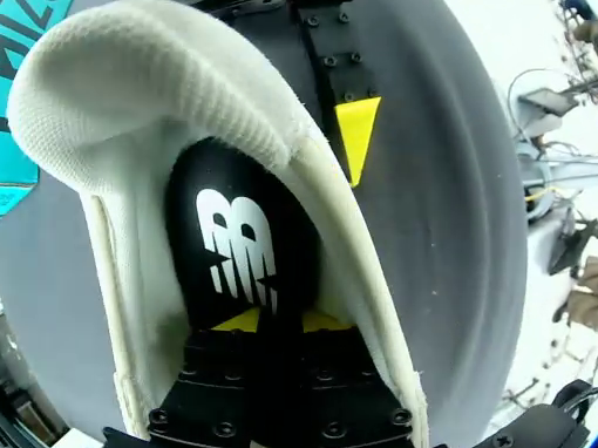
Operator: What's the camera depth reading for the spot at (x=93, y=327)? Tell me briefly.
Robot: Estimated at 14.6 centimeters.
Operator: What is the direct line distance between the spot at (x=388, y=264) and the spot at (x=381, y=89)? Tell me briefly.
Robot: Estimated: 10.0 centimeters.
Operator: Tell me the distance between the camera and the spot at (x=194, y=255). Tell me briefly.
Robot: 10.5 centimeters or so.
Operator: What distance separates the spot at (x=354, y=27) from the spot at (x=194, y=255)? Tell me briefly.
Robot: That's roughly 16.3 centimeters.
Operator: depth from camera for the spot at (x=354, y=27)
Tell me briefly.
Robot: Close to 11.9 centimeters.
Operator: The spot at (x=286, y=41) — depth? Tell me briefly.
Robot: 12.1 centimeters.
